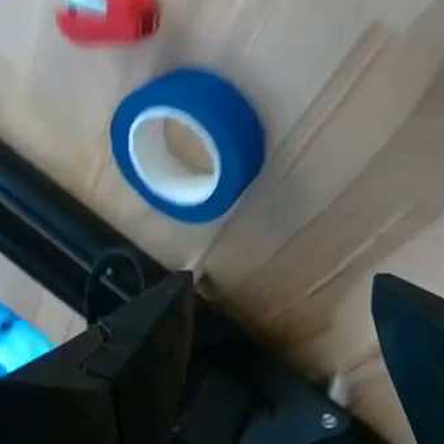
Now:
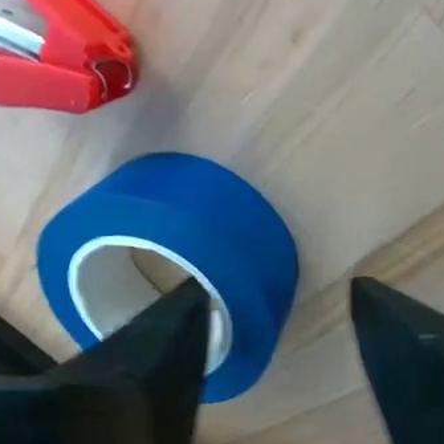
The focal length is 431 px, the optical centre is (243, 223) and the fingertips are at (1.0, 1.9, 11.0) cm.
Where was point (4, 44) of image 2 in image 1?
[87, 10]
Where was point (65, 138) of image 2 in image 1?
[121, 70]
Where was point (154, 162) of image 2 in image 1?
[171, 73]
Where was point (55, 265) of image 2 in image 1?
[120, 134]
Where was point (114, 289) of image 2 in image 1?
[154, 153]
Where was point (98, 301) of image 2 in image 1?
[148, 159]
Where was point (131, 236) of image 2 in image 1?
[160, 108]
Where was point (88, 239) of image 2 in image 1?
[139, 111]
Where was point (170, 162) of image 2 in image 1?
[180, 72]
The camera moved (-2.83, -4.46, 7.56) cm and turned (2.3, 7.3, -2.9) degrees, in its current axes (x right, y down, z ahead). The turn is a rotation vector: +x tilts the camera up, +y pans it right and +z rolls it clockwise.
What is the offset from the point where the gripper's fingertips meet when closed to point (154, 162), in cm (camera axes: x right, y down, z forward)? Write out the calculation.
Same point in image 1: (171, 73)
Lens distortion: small
Corrected for the turn = (171, 73) rotated by (-2.3, -7.3, 2.9) degrees = (122, 83)
Shift in y = 83 - 162 = -79 px
Pixels from centre = 83 - 223 = -140 px
Depth = (focal length * move down - pixels from centre * move ahead) / shift = (431 * (-4.46) - (-140) * 7.56) / (-79) = (-1922.26 - (-1058.4)) / (-79) = -863.86 / (-79) = 10.9 cm
Right of the camera = (x - centre x) * depth / focal length = (154 - 243) * 10.9 / 431 = -2.3 cm
Down from the camera = (y - centre y) * depth / focal length = (162 - 223) * 10.9 / 431 = -1.5 cm
Offset = (right, down, depth) - fingertips = (-2.3, -1.5, 10.9) - (1.0, 1.9, 11.0) = (-3.3, -3.4, -0.1) cm
Between the fingers? no
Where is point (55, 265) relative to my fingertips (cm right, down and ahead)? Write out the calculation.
Same point in image 1: (120, 134)
Lens distortion: small
Corrected for the turn = (120, 134) rotated by (-2.3, -7.3, 2.9) degrees = (64, 141)
Shift in y = 141 - 265 = -124 px
Pixels from centre = 141 - 223 = -82 px
Depth = (focal length * move down - pixels from centre * move ahead) / shift = (431 * (-4.46) - (-82) * 7.56) / (-124) = (-1922.26 - (-619.92)) / (-124) = -1302.34 / (-124) = 10.5 cm
Right of the camera = (x - centre x) * depth / focal length = (55 - 243) * 10.5 / 431 = -4.6 cm
Down from the camera = (y - centre y) * depth / focal length = (265 - 223) * 10.5 / 431 = 1.0 cm
Offset = (right, down, depth) - fingertips = (-4.6, 1.0, 10.5) - (1.0, 1.9, 11.0) = (-5.6, -0.9, -0.5) cm
Between the fingers? no
